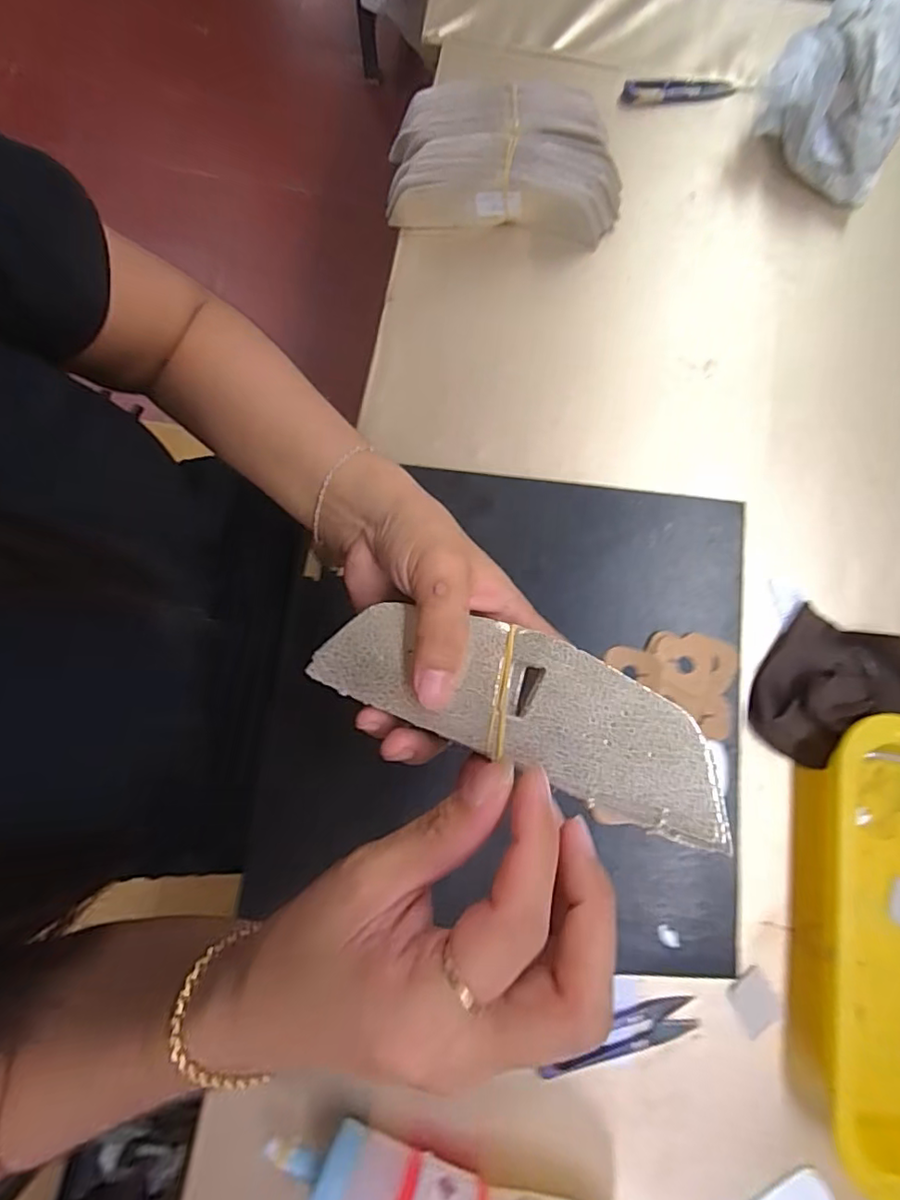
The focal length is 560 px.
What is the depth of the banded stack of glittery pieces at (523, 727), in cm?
22.7
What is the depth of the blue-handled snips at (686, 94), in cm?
49.5
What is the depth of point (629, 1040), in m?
0.342
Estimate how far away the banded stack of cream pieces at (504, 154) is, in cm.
44.8
